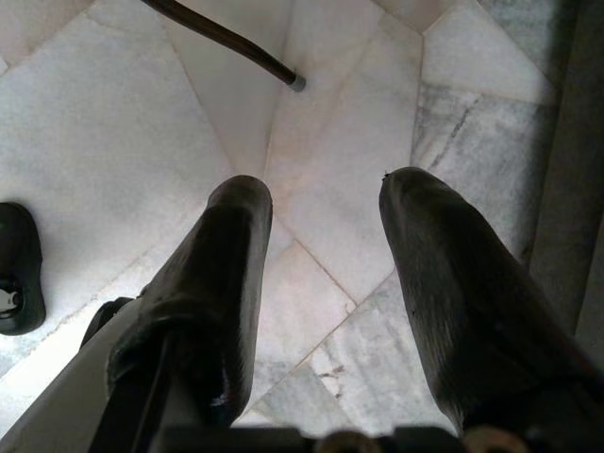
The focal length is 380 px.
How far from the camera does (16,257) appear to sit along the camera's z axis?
556mm

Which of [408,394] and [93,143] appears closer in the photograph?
[93,143]

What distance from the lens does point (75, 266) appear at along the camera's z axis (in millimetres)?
595

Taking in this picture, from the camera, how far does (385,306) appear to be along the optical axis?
0.683 meters

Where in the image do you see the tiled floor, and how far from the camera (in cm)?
[114, 124], 59.1 cm

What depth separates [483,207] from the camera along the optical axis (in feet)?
2.282

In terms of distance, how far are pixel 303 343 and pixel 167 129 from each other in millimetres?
429

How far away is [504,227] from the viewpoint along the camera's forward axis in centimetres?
70.8

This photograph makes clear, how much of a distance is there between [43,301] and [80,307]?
0.179 ft

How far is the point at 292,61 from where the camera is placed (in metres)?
0.624

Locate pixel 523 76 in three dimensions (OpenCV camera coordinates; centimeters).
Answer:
(39.9, -26.0, 68.4)

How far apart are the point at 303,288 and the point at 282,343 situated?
10.5 centimetres

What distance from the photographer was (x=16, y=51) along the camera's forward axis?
1.842 ft

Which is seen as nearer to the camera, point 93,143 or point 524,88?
point 93,143

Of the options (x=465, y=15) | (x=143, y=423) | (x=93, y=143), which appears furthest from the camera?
(x=465, y=15)

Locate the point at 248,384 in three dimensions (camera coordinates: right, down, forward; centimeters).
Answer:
(-1.2, 3.7, 8.6)

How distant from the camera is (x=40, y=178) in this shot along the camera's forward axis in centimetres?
57.7

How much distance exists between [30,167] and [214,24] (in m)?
0.364
